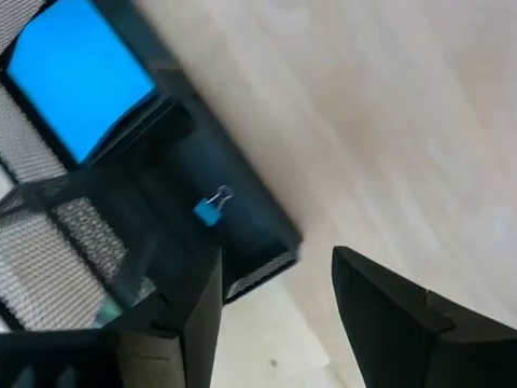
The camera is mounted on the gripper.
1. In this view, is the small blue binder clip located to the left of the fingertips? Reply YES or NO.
YES.
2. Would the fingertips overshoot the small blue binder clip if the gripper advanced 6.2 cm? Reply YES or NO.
NO.
